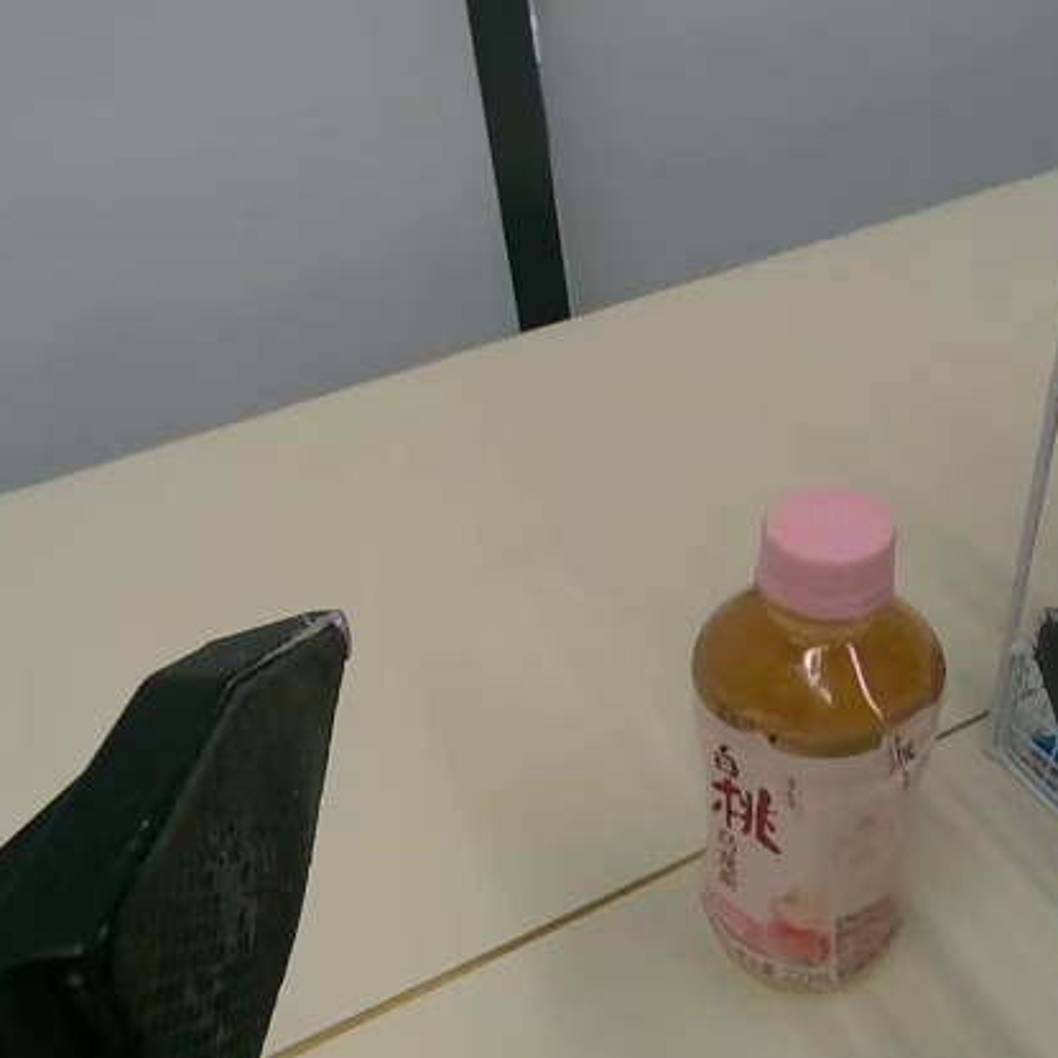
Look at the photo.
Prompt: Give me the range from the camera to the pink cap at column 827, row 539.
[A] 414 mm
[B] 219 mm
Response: B

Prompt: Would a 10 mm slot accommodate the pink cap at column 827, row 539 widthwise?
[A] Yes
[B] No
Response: B

